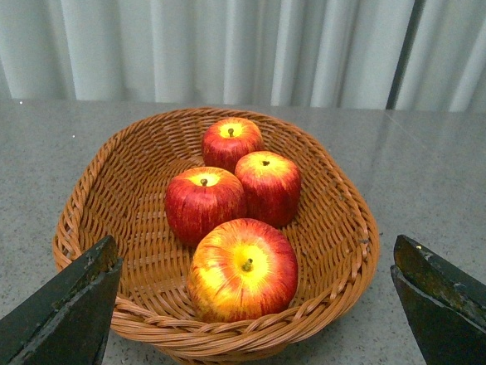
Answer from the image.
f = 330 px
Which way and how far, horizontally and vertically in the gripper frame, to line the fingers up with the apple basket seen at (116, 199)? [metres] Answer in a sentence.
It's 0.110 metres to the left and 0.116 metres down in the gripper's frame.

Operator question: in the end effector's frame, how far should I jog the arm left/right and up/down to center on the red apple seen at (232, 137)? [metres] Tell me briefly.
Go 0.005 metres to the right and 0.077 metres down.

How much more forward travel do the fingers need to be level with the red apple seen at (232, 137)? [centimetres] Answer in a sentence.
The approach depth from the fingertips to the red apple seen at (232, 137) is about 24.8 centimetres.

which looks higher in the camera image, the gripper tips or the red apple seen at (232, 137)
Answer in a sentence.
In the camera image, the red apple seen at (232, 137) appears higher than the gripper tips.

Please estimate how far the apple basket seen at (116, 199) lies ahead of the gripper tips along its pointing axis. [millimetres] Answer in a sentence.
To be level with the apple basket seen at (116, 199), the gripper must still advance 189 millimetres.

